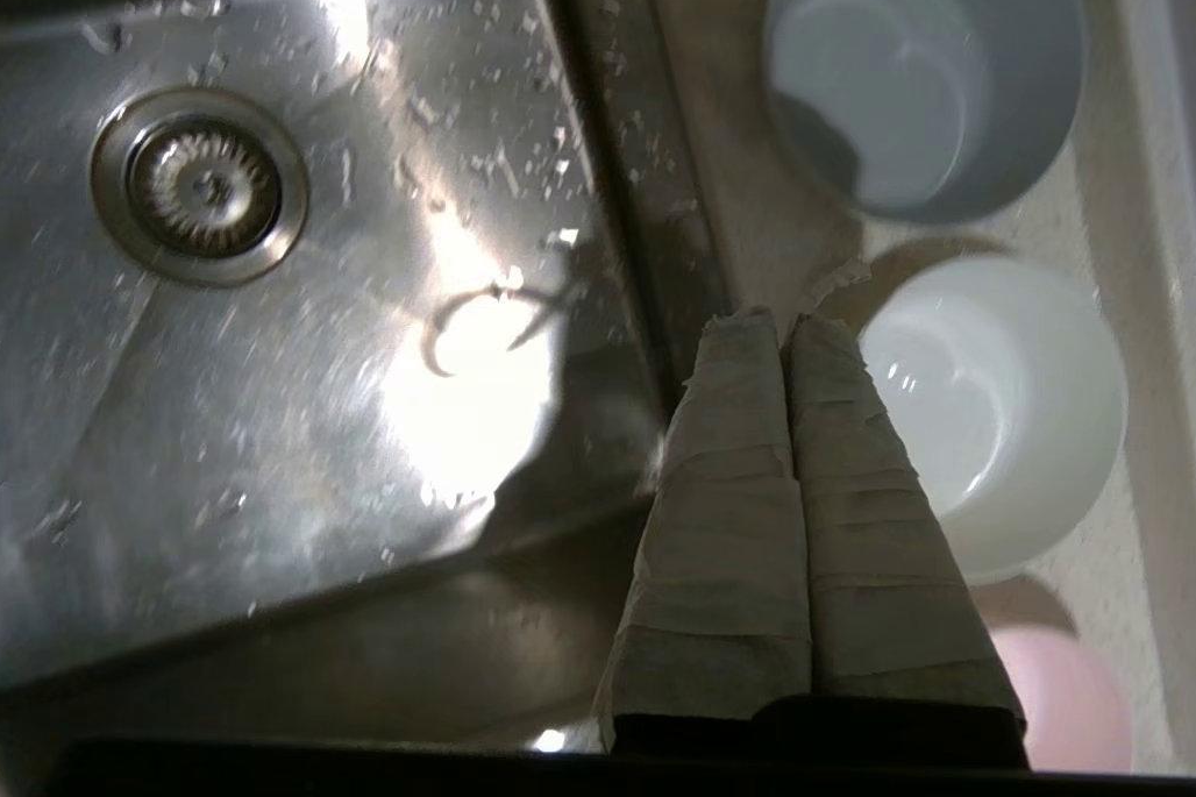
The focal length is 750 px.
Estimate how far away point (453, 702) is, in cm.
47.1
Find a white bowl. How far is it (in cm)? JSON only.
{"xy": [997, 407], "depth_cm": 32.7}
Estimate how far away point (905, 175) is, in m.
0.31
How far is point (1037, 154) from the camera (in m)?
0.28
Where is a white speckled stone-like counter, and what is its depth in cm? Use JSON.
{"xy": [761, 208], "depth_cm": 30.1}
